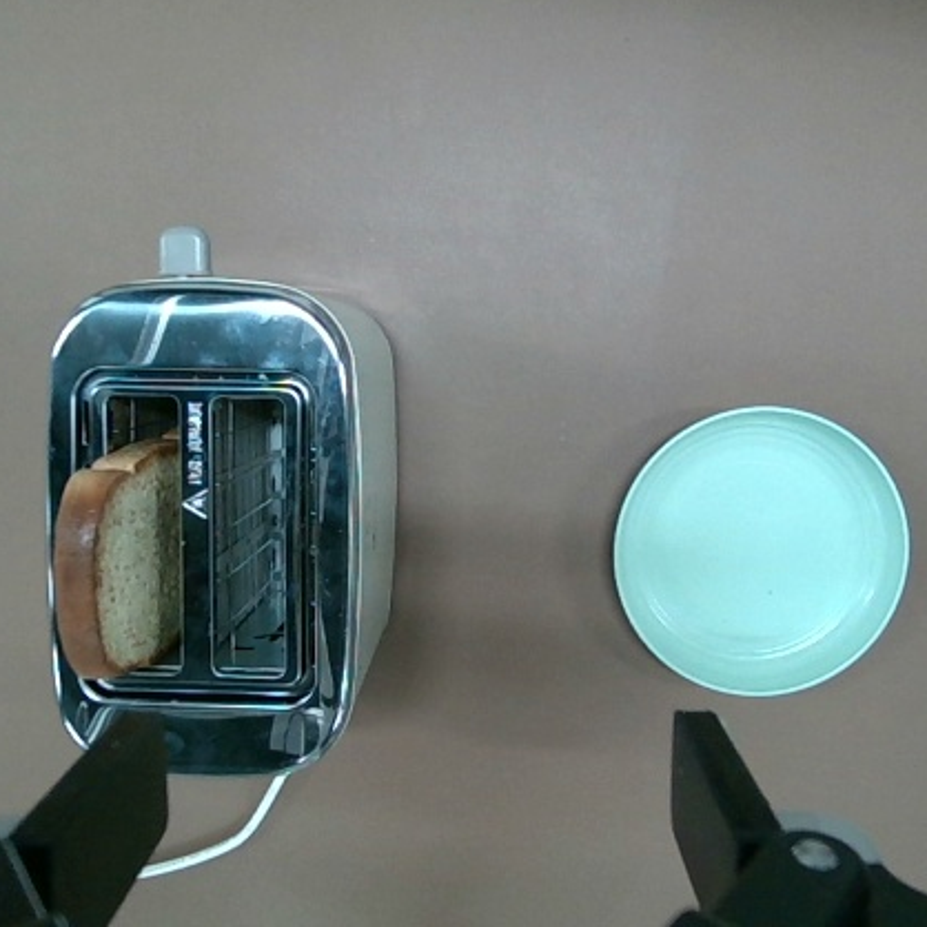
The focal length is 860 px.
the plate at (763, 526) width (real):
7.7 inches
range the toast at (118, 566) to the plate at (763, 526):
16.2 inches
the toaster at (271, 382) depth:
16.1 inches
